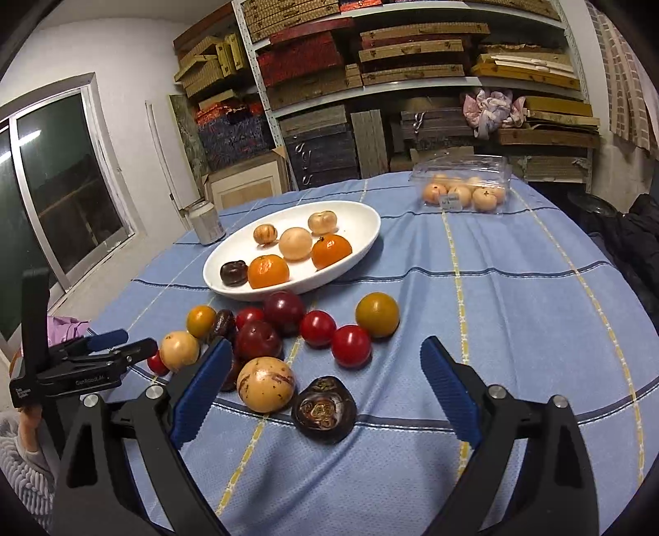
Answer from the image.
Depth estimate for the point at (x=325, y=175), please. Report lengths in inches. Measured from the camera, the point at (x=325, y=175) is 55 inches away.
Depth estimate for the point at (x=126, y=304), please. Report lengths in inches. Measured from the camera, the point at (x=126, y=304) is 15 inches away.
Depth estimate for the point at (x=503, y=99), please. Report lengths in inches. Measured from the camera, the point at (x=503, y=99) is 31 inches away.
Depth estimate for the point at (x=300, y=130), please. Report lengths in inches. Measured from the camera, the point at (x=300, y=130) is 50 inches away.
